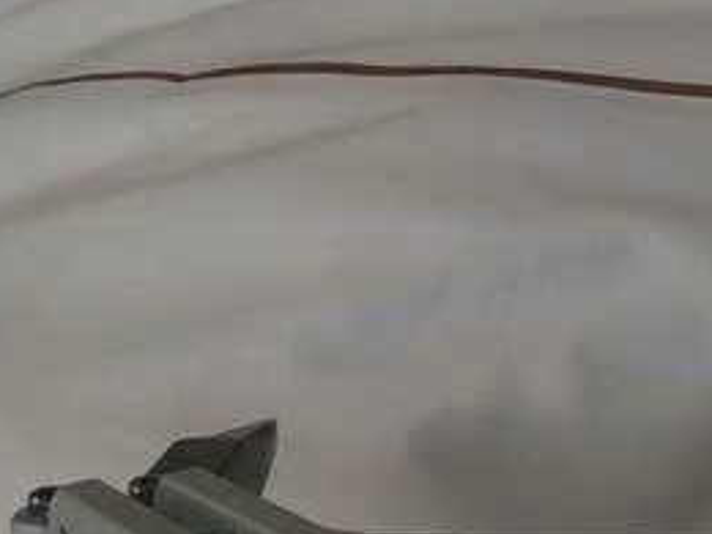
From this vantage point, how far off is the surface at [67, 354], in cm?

30.4 cm.

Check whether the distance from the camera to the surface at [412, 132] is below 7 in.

No.

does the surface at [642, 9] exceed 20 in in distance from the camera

No.

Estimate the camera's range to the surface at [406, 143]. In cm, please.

29.6 cm.

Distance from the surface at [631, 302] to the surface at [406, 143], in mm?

87 mm.

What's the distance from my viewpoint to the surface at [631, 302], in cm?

23.7 cm.

